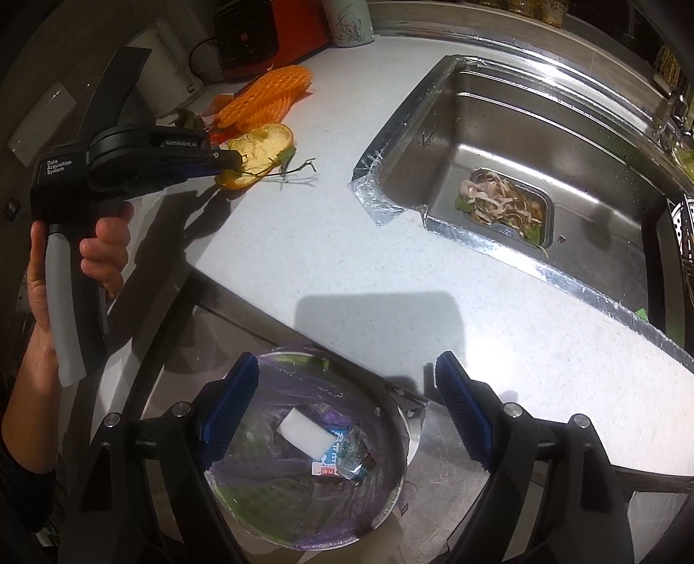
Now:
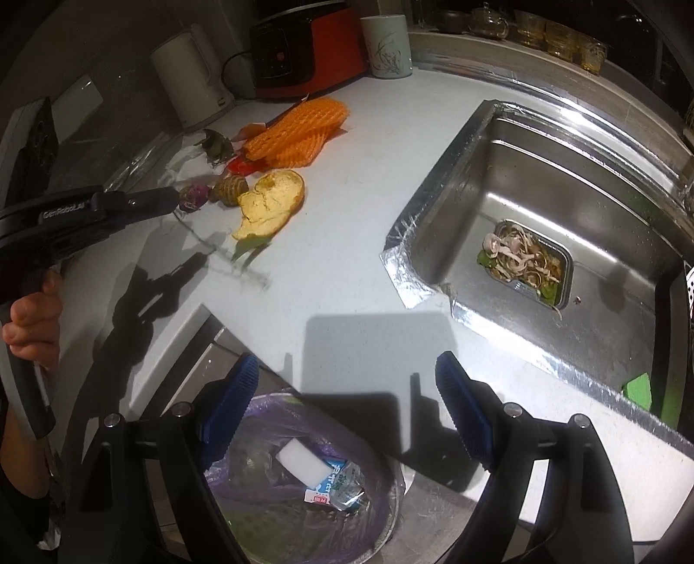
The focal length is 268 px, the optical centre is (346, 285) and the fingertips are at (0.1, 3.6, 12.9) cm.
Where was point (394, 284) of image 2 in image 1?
[365, 206]
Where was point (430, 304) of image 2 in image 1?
[401, 219]
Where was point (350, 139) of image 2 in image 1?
[316, 100]
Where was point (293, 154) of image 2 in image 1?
[262, 116]
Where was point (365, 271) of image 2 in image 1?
[335, 201]
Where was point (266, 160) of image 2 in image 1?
[237, 126]
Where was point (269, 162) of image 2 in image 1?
[240, 127]
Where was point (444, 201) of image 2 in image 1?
[411, 142]
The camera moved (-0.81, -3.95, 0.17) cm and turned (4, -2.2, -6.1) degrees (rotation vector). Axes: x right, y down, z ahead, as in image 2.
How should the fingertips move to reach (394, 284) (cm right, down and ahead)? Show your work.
Same point in image 1: (365, 206)
Lens distortion: small
Without the rotation = (365, 206) rotated by (-4, 2.2, 6.1) degrees = (382, 229)
Disparity in y = 229 - 284 = -55 px
Pixels from centre = 229 - 285 = -56 px
Depth = (focal length * move down - pixels from centre * move ahead) / disparity = (268 * (-3.95) - (-56) * 0.17) / (-55) = (-1058.6 - (-9.52)) / (-55) = -1049.08 / (-55) = 19.1 cm
Right of the camera = (x - centre x) * depth / focal length = (394 - 346) * 19.1 / 268 = 3.4 cm
Down from the camera = (y - centre y) * depth / focal length = (284 - 285) * 19.1 / 268 = -0.1 cm
From the fingertips = (right, down, depth) - fingertips = (3.4, -0.1, 19.1) - (0.1, 3.6, 12.9) = (3.3, -3.7, 6.2) cm
Between the fingers? no
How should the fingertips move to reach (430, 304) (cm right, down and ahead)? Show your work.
Same point in image 1: (401, 219)
Lens distortion: small
Without the rotation = (401, 219) rotated by (-4, 2.2, 6.1) degrees = (417, 245)
Disparity in y = 245 - 304 = -59 px
Pixels from centre = 245 - 285 = -40 px
Depth = (focal length * move down - pixels from centre * move ahead) / disparity = (268 * (-3.95) - (-40) * 0.17) / (-59) = (-1058.6 - (-6.8)) / (-59) = -1051.8 / (-59) = 17.8 cm
Right of the camera: about 5.8 cm
Down from the camera: about 1.3 cm
From the fingertips = (right, down, depth) - fingertips = (5.8, 1.3, 17.8) - (0.1, 3.6, 12.9) = (5.7, -2.3, 4.9) cm
Between the fingers? no
